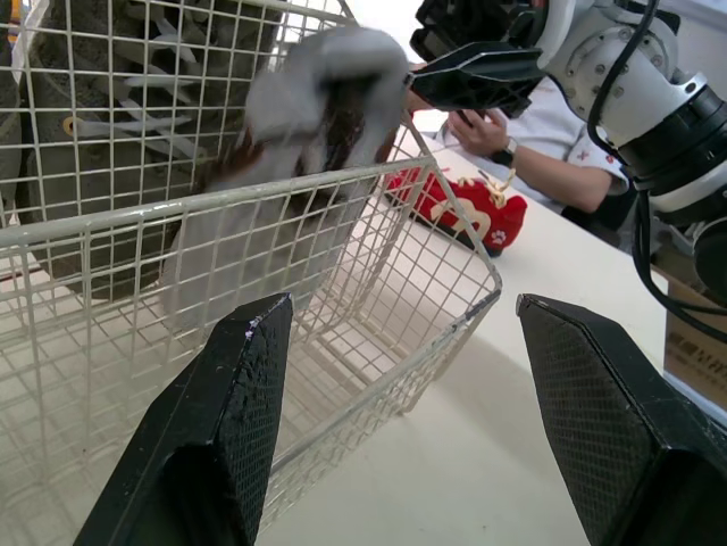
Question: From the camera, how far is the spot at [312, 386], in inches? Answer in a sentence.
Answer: In camera coordinates, the spot at [312, 386] has a depth of 11.2 inches.

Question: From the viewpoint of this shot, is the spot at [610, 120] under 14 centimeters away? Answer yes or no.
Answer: No.

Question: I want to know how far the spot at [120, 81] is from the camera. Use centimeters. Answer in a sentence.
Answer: The z-distance from the camera to the spot at [120, 81] is 19.6 centimeters.

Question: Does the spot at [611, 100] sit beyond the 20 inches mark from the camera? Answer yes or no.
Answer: No.

